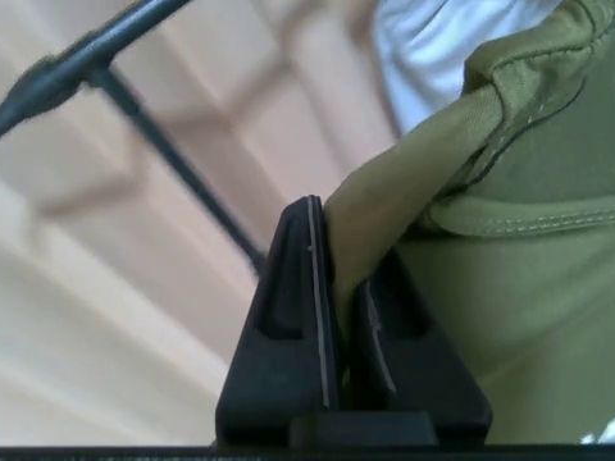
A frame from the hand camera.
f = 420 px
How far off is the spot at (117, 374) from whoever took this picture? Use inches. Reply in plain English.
From the viewpoint of this photo, the spot at (117, 374) is 30.0 inches away.
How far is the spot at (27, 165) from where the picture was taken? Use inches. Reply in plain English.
Measured from the camera, the spot at (27, 165) is 19.8 inches away.
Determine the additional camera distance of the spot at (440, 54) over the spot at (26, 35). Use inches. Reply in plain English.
The depth of the spot at (440, 54) minus the depth of the spot at (26, 35) comes out to 3.1 inches.
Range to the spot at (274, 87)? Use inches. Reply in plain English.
The image puts the spot at (274, 87) at a depth of 23.0 inches.
